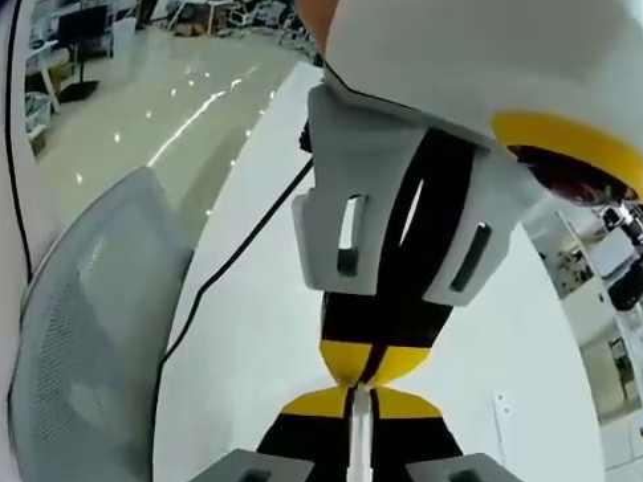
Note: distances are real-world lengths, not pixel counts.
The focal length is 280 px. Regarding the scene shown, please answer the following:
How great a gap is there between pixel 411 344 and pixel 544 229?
330.2cm

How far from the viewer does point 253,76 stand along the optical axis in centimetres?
334.8

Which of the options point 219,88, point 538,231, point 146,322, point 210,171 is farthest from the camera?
point 219,88

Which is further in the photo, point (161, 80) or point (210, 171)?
point (161, 80)

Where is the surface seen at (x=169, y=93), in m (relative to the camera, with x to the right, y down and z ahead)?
(-1.727, -1.616, 2.451)

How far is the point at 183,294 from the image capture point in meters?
0.36

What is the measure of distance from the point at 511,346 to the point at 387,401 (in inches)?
25.57

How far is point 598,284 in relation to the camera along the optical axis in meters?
1.48

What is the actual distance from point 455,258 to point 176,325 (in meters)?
0.37

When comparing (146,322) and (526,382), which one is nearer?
(146,322)

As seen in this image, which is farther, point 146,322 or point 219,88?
point 219,88

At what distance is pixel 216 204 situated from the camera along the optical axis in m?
0.50

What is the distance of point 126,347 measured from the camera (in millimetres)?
281

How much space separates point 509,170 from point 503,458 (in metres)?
0.57

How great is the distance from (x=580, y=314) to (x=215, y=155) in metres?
3.40

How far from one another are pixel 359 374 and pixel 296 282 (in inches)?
14.00

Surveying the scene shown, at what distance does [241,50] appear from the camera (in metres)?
3.80

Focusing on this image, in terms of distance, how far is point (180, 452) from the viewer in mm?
229

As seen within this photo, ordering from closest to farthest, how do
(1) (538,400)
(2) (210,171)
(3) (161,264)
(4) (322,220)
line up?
(4) (322,220) → (3) (161,264) → (1) (538,400) → (2) (210,171)

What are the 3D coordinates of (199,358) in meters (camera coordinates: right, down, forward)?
(-0.163, 0.148, 0.318)

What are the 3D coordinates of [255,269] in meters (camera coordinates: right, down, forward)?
(-0.107, 0.045, 0.441)

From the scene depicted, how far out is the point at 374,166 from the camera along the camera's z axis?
0.07m

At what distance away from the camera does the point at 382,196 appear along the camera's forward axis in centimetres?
7.1
